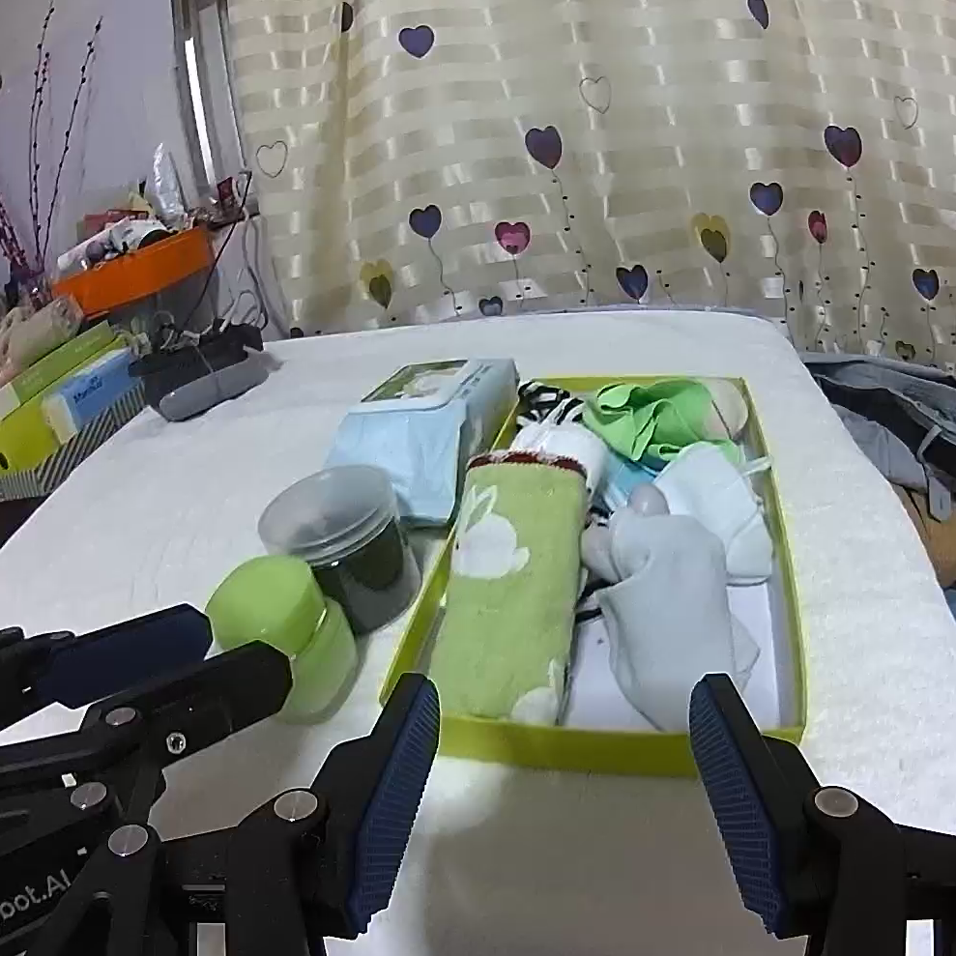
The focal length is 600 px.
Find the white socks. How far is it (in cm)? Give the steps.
Location: (713, 500)
Edge pixels: (686, 448), (763, 582)
Span in the image = √((763 - 686)² + (582 - 448)²) = 155 px
Real span ≈ 7.2 cm
Distance from the camera = focal length · real span / span in the image = 600 · 7.2 / 155 = 27.9 cm
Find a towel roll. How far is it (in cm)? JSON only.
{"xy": [510, 587], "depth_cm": 21.7}
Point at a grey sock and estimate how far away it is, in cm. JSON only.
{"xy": [670, 616], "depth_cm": 20.3}
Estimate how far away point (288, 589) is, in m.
0.22
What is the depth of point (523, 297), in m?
0.81
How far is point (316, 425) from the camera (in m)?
0.48
